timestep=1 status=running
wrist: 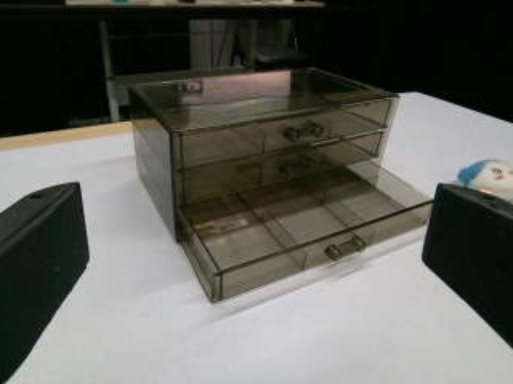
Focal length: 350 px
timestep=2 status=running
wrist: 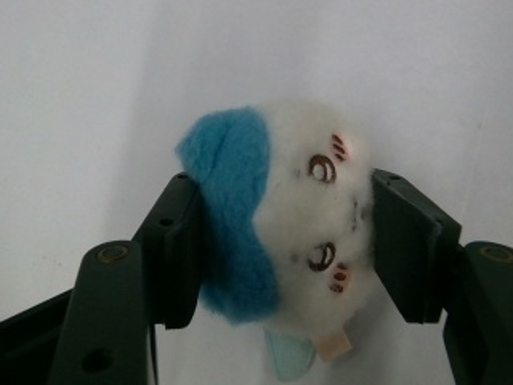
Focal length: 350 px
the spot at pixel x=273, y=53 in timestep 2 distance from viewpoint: 13cm.
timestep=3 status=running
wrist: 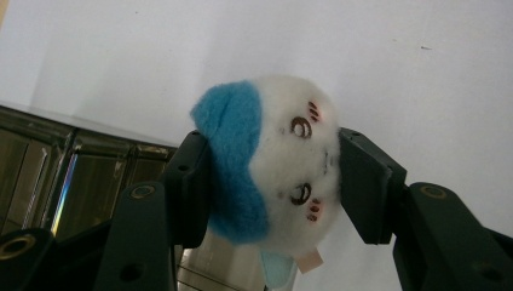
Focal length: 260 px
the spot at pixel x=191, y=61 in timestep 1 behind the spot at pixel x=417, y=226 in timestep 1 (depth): 168cm.
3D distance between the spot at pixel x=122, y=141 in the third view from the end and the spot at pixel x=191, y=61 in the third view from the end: 174cm.
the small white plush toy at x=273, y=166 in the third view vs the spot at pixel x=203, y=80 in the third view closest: The small white plush toy at x=273, y=166 in the third view.
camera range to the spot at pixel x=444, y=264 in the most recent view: 5cm.
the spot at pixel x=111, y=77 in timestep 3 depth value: 22cm.
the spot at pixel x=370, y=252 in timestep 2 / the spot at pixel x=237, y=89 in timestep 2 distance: 8cm.
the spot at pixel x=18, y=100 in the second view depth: 15cm.
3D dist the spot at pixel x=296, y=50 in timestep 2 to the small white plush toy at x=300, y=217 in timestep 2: 8cm.
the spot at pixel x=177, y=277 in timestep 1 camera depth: 26cm.
